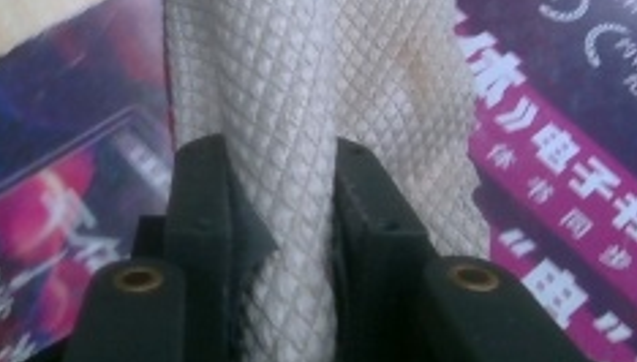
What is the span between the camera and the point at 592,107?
14.1 cm

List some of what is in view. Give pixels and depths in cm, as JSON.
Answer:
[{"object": "white cloth", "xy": [306, 23], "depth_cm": 8.5}]

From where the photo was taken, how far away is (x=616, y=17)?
0.497 ft

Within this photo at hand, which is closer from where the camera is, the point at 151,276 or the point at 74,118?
the point at 151,276

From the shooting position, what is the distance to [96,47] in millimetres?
117

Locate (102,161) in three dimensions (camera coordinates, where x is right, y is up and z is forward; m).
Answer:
(-0.042, 0.004, 0.111)

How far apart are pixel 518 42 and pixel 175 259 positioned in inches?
4.11

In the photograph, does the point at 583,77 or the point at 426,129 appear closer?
the point at 426,129

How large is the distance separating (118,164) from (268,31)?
4.6 cm

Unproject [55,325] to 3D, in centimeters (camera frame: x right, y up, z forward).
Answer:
(-4.6, -2.6, 10.0)

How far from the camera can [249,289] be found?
0.079 m

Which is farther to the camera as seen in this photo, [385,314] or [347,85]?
[347,85]

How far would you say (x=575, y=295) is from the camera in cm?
12.6

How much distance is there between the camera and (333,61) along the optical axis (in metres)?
0.088

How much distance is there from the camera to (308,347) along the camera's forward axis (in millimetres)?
78

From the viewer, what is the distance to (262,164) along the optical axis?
0.082 meters

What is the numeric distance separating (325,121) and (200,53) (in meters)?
0.025

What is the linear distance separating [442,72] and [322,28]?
31 millimetres
